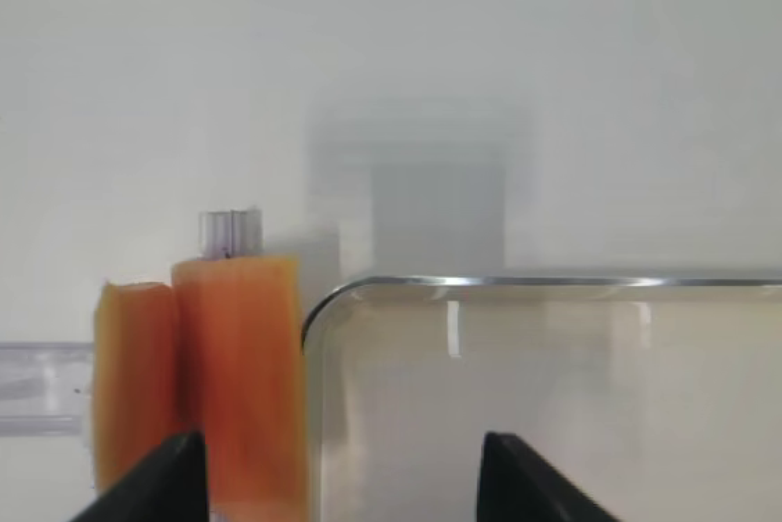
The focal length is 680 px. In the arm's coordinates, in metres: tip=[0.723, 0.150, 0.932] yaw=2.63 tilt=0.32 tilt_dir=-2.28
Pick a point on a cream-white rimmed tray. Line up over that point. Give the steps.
Cream-white rimmed tray: at (351, 295)
Spot straight below the gripper: (315, 356)
Error right in the picture ≈ 0.014 m
Error up in the picture ≈ 0.023 m
Picture right, in the arm's axes = (cos(yaw), sin(yaw)) = (cos(2.63), sin(2.63)) = (-0.872, 0.490)
Picture up, in the arm's axes = (-sin(yaw), cos(yaw)) = (-0.490, -0.872)
Move = error right × picture right + error up × picture up = 0.014 × (-0.872, 0.490) + 0.023 × (-0.490, -0.872) = (-0.023, -0.013) m
Target = tip + move = (0.723, 0.150) + (-0.023, -0.013) = (0.700, 0.137) m
Length of the move = √((-0.023)² + (-0.013)²) = 0.026 m
Lined up before the move (within 0.02 m)? 0.026 ≥ 0.02, so no
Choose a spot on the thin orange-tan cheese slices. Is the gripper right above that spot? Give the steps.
Thin orange-tan cheese slices: at (203, 396)
Spot straight below the gripper: (315, 356)
Error right in the picture ≈ -0.038 m
Error up in the picture ≈ -0.008 m
Picture right, in the arm's axes = (cos(yaw), sin(yaw)) = (cos(2.63), sin(2.63)) = (-0.872, 0.490)
Picture up, in the arm's axes = (-sin(yaw), cos(yaw)) = (-0.490, -0.872)
Move = error right × picture right + error up × picture up = -0.038 × (-0.872, 0.490) + (-0.008) × (-0.490, -0.872) = (0.037, -0.012) m
Target = tip + move = (0.723, 0.150) + (0.037, -0.012) = (0.760, 0.138) m
Length of the move = √(0.037² + (-0.012)²) = 0.039 m
Lined up (within 0.02 m)? 0.039 ≥ 0.02, so no
